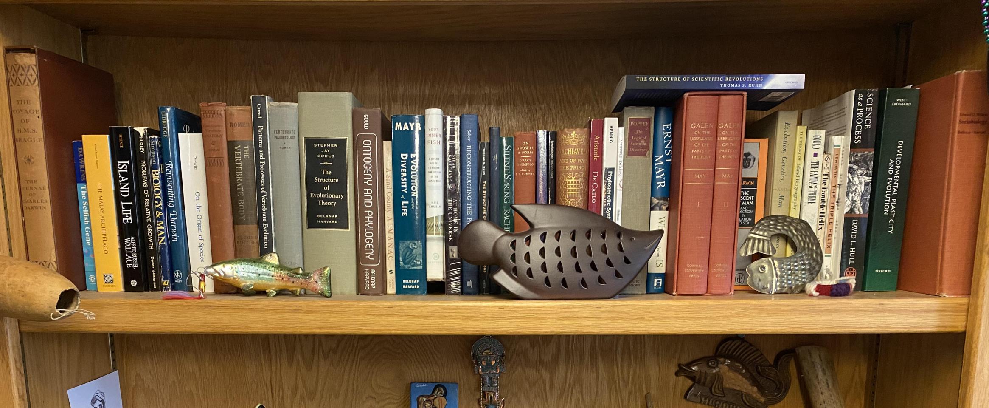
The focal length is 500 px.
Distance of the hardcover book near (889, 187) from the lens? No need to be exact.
In camera coordinates, the hardcover book near (889, 187) has a depth of 63 centimeters.
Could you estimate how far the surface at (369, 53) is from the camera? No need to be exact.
Along the camera's viewing axis, the surface at (369, 53) is 78 centimeters out.
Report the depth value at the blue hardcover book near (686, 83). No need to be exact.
The photo places the blue hardcover book near (686, 83) at a depth of 60 centimeters.
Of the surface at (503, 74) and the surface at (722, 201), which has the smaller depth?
Of the surface at (503, 74) and the surface at (722, 201), the shallower in depth is the surface at (722, 201).
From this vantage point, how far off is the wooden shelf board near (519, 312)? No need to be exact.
The estimated depth of the wooden shelf board near (519, 312) from the camera is 59 centimeters.
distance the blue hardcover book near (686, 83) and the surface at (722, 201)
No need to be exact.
Taking depth into account, the blue hardcover book near (686, 83) and the surface at (722, 201) are 15 centimeters apart.
